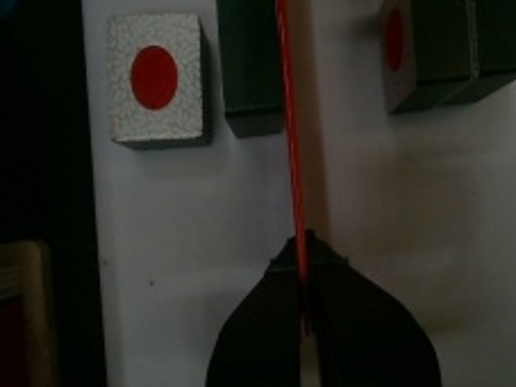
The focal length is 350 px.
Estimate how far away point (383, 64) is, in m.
0.148
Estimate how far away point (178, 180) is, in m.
0.152
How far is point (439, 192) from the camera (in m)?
0.153
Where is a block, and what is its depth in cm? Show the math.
Location: (246, 12)
Endpoints: (222, 60), (279, 55)
Apparent span = sqrt((279 - 222)^2 + (60 - 55)^2) = 57 px
Physical span: about 1.8 cm
Depth = focal length * physical span / apparent span = 350 * 1.8 / 57 = 11.1 cm
